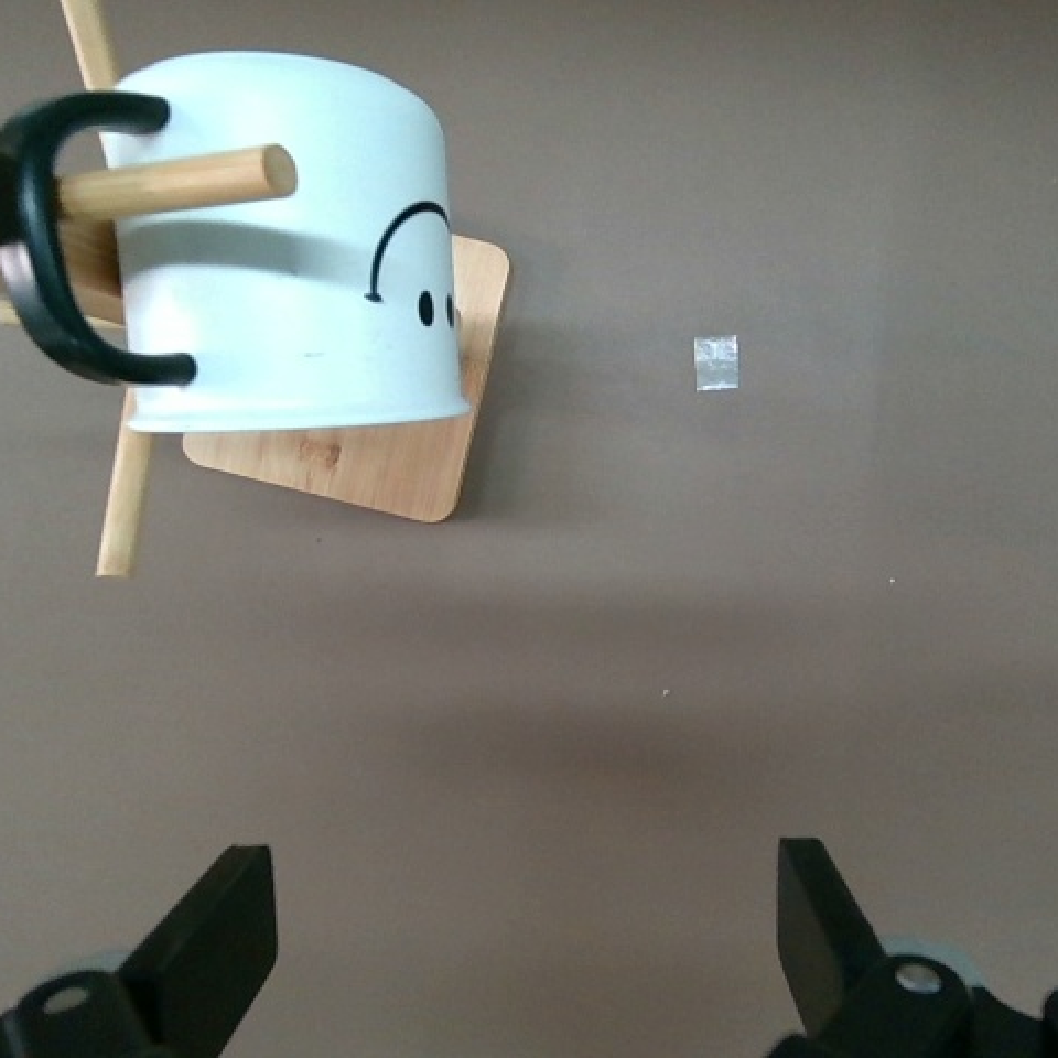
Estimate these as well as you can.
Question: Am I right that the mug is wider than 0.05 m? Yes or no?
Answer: Yes

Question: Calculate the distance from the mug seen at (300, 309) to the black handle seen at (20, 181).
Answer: It's about 0.059 m.

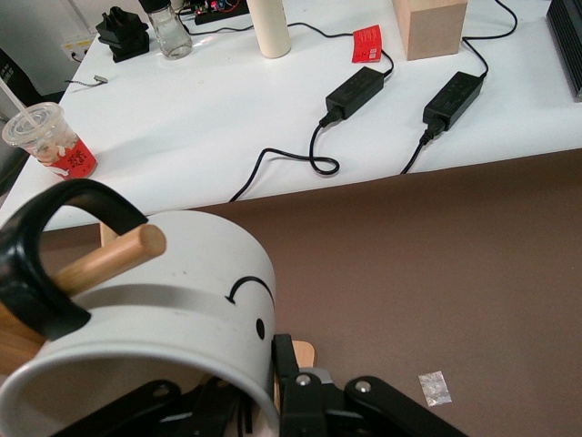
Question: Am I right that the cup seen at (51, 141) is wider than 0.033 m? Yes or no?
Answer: Yes

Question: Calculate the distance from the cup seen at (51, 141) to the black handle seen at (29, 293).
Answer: It's about 0.585 m.

